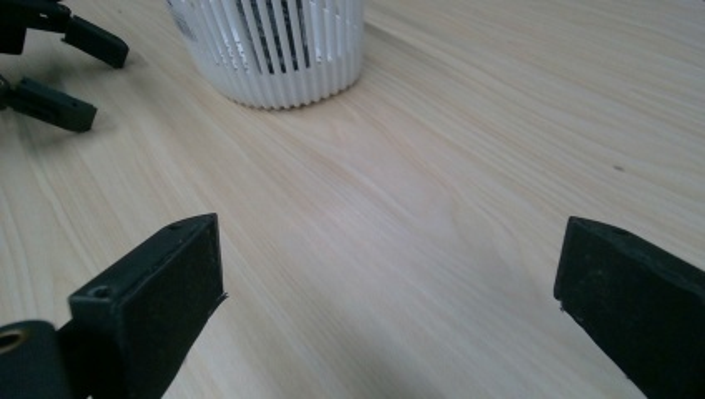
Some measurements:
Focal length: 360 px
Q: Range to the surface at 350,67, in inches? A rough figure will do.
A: 10 in
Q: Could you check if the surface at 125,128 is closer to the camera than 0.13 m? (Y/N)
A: N
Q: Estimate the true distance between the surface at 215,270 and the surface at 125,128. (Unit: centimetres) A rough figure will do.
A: 22 cm
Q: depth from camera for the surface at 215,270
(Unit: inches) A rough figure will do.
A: 3 in
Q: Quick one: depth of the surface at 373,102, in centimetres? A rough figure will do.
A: 26 cm
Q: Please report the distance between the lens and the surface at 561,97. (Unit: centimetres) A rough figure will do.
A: 25 cm
